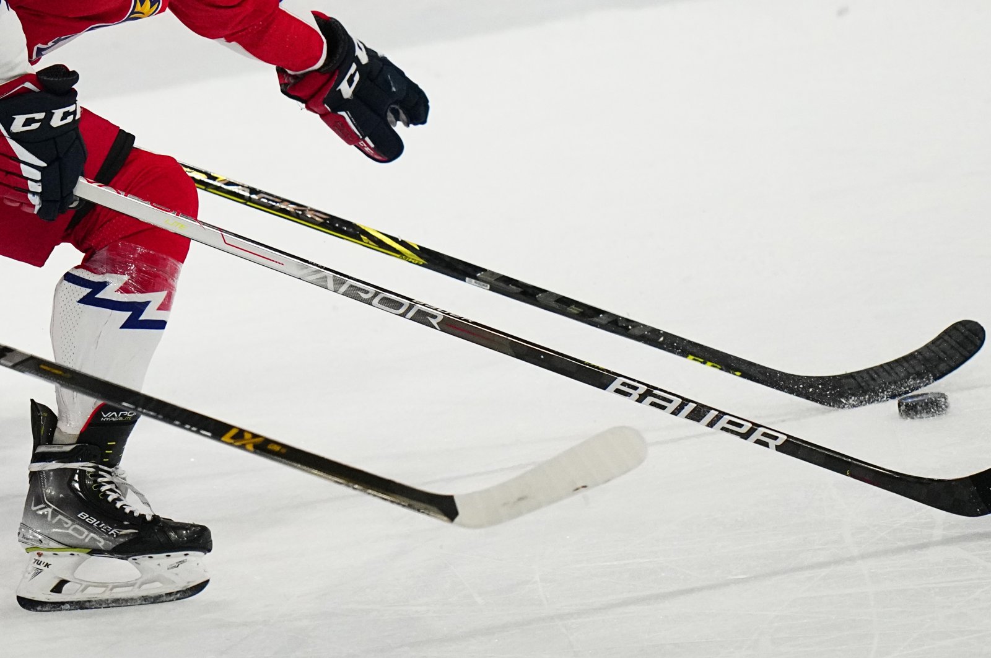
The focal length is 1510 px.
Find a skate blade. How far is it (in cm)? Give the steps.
Pixel: (108, 601)
Endpoints: (23, 608), (209, 582)
Apparent size = sqrt((209 - 23)**2 + (608 - 582)**2) = 188 px
Physical size ~ 27.2 cm
Depth = focal length * physical size / apparent size = 1510 * 27.2 / 188 = 218.5 cm
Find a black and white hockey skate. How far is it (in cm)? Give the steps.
Pixel: (98, 525)
Endpoints: (31, 406), (148, 603)
Apparent size = sqrt((148 - 31)**2 + (603 - 406)**2) = 229 px
Physical size ~ 33.0 cm
Depth = focal length * physical size / apparent size = 1510 * 33.0 / 229 = 217.6 cm
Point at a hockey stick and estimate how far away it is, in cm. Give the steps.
Pixel: (634, 330)
Endpoints: (194, 181), (949, 372)
Apparent size = sqrt((949 - 194)**2 + (372 - 181)**2) = 779 px
Physical size ~ 128.1 cm
Depth = focal length * physical size / apparent size = 1510 * 128.1 / 779 = 248.3 cm
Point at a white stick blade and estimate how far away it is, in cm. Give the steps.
Pixel: (555, 479)
Endpoints: (454, 520), (644, 441)
Apparent size = sqrt((644 - 454)**2 + (520 - 441)**2) = 206 px
Physical size ~ 26.5 cm
Depth = focal length * physical size / apparent size = 1510 * 26.5 / 206 = 194.2 cm
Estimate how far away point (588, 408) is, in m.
2.724
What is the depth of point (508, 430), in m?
2.650
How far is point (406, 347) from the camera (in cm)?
307.0
